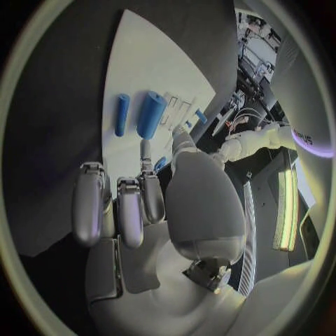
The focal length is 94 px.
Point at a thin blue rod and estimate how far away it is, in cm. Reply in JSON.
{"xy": [122, 114], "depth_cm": 10.6}
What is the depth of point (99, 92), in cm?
8.1
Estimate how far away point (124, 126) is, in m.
0.12
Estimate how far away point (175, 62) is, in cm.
11.4
